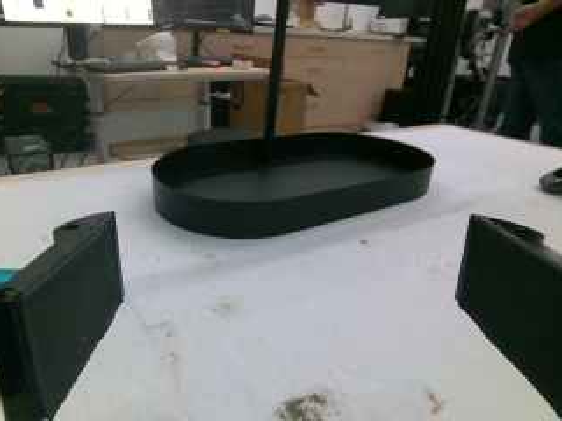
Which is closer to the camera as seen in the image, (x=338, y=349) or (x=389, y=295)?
(x=338, y=349)

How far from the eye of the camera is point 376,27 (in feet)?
11.259

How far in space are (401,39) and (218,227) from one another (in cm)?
368.0

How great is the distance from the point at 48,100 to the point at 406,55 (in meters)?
2.990

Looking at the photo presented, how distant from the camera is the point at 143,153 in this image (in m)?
1.949

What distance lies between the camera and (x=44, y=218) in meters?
0.290

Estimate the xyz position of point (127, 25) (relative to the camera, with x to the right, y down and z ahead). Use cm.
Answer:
(-65.5, -79.0, 156.9)

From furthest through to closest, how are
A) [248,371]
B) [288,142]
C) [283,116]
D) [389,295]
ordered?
[283,116], [288,142], [389,295], [248,371]

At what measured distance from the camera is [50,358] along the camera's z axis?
0.060 metres

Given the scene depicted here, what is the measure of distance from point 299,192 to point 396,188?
88 millimetres

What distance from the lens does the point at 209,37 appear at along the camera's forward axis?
2.160 m

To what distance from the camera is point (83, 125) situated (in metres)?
2.309

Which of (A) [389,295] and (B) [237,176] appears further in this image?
(B) [237,176]

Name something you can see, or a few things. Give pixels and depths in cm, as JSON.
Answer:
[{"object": "black oval tray", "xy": [292, 185], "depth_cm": 39.1}]

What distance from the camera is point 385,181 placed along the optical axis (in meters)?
0.338

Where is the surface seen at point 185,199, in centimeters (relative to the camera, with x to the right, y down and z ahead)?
(-7.0, -0.8, 27.5)

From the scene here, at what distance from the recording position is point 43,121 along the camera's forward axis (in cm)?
225.7

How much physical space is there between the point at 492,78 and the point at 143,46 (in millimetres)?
3045
